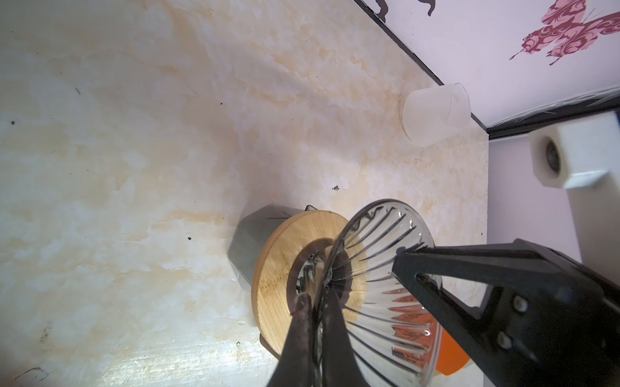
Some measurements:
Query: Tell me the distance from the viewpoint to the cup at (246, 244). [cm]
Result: The camera is 23.8 cm from the cup at (246, 244).
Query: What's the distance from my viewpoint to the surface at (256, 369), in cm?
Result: That's 23.7 cm.
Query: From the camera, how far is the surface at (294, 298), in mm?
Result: It's about 148 mm away.
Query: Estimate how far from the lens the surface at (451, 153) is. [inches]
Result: Roughly 20.5 in from the viewpoint.
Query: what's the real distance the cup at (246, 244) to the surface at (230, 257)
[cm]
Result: I get 2.0 cm.
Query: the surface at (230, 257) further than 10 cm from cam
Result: Yes.
